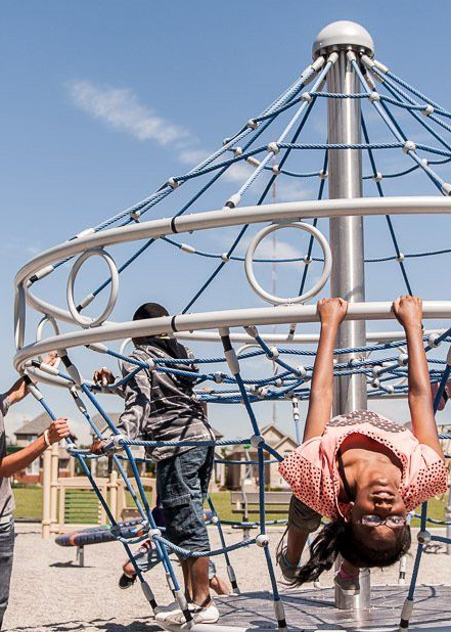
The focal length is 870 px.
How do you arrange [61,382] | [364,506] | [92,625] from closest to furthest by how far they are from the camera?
[364,506] → [61,382] → [92,625]

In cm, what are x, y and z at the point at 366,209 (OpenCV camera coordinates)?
(46, -35, 288)

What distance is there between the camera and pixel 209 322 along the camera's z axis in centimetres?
297

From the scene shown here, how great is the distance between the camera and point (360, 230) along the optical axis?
13.7 ft

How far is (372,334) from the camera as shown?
551cm

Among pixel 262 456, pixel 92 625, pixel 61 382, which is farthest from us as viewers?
pixel 92 625

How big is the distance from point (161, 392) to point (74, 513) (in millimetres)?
13108

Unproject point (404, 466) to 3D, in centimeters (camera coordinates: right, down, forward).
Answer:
(57, 48, 271)

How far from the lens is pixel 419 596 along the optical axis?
15.5ft

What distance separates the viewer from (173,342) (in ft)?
15.4

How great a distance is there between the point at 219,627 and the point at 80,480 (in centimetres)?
1065

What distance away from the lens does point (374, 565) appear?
2693mm

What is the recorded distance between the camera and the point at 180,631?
11.7 feet

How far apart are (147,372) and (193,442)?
2.82 feet

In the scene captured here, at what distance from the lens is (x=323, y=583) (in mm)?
7345

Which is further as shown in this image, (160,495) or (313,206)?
(160,495)

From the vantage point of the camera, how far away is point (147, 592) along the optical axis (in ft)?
12.0

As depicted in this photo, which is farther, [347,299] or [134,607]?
[134,607]

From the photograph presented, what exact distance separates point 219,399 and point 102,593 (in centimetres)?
405

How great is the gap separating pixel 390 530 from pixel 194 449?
1905 millimetres

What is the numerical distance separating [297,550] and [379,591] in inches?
74.7

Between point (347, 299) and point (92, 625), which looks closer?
point (347, 299)

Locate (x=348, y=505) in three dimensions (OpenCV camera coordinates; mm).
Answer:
(390, 602, 2709)
